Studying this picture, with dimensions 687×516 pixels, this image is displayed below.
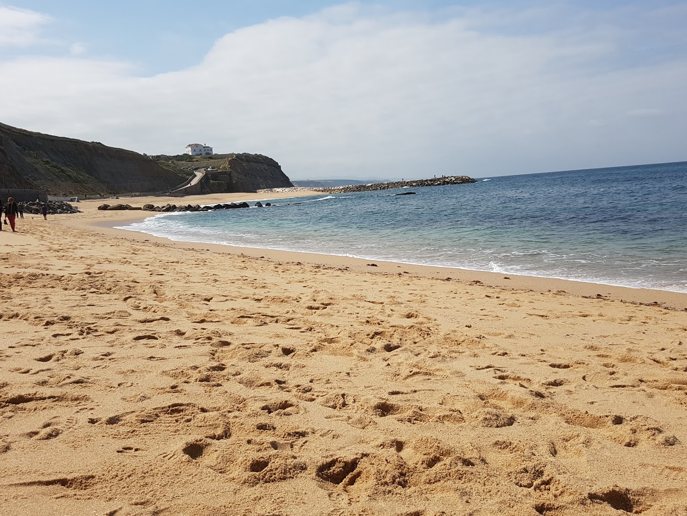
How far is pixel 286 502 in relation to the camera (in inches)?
91.3

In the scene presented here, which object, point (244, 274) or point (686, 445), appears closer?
point (686, 445)

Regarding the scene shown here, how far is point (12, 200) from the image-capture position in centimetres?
1755

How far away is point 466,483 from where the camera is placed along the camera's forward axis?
2.52 meters

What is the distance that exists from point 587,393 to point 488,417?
1.05 meters

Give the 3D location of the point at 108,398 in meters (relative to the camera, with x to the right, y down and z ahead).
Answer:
(-1.62, 0.97, 3.34)

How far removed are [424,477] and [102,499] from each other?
1.59 meters

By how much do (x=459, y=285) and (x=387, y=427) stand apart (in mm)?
5553

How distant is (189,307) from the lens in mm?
6063

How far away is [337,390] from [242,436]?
954mm

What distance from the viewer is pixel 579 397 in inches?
144

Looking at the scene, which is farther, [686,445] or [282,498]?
[686,445]

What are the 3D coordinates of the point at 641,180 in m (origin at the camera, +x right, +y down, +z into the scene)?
(37.84, -9.88, 59.46)

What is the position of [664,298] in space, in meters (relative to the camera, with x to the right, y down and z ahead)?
(4.97, 0.63, 7.24)

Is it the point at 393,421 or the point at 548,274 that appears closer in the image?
the point at 393,421

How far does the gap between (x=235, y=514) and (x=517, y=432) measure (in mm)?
1843

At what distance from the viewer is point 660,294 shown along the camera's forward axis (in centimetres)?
746

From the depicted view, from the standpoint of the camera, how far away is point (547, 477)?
8.44 ft

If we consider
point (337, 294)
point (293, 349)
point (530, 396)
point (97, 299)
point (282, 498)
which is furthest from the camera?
point (337, 294)

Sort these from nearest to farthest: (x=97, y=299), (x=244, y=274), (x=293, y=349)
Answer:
1. (x=293, y=349)
2. (x=97, y=299)
3. (x=244, y=274)

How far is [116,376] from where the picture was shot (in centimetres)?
373

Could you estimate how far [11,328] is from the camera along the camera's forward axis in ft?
15.5

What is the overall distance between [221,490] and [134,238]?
1760cm
